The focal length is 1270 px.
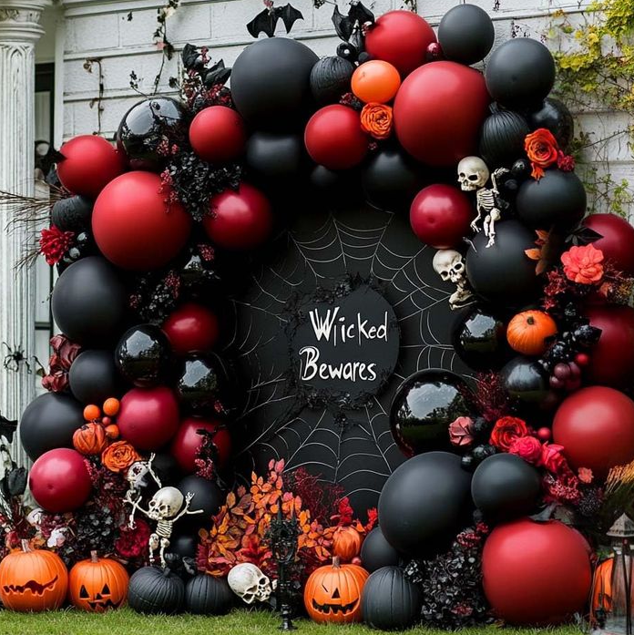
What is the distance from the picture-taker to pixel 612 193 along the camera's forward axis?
259 inches

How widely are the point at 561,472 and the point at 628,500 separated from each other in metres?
0.34

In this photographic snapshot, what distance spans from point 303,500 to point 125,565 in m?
1.05

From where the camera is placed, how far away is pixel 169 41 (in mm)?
7808

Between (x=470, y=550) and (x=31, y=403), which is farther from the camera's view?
(x=31, y=403)

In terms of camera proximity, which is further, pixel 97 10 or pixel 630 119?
pixel 97 10

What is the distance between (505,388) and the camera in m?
6.12

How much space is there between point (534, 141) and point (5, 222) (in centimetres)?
365

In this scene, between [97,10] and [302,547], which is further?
[97,10]

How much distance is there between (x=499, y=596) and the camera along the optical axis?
19.0 feet

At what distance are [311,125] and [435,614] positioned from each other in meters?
2.55

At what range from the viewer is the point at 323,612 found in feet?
20.7

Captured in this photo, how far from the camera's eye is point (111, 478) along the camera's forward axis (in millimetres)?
6961

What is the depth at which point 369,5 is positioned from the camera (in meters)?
7.21

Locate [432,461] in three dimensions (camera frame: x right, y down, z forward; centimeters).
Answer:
(56, 70, 614)

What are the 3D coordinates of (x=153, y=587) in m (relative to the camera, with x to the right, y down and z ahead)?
(-0.85, 1.40, 6.56)

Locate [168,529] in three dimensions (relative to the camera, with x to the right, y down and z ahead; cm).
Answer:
(-79, 113, 675)

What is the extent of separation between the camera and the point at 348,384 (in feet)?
22.8

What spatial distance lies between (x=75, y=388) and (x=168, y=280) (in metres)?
0.81

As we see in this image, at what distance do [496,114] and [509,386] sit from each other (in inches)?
52.3

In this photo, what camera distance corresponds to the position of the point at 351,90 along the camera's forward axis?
663cm
